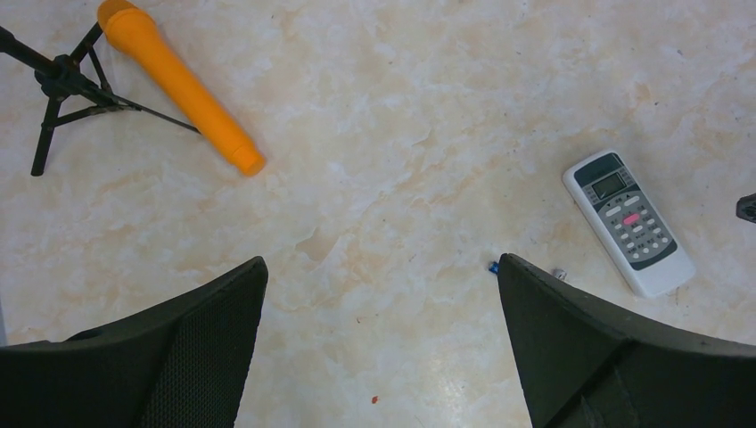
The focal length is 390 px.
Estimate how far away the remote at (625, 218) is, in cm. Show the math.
True size ≈ 13.4 cm
Edges: (586, 159), (671, 289)
Size in pixels = sqrt((671 - 586)^2 + (289 - 159)^2) = 155 px
Distance = focal length * true size / size in pixels = 390 * 13.4 / 155 = 33.7 cm
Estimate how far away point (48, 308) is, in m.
0.383
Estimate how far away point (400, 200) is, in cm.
37.4
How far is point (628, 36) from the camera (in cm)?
38.4
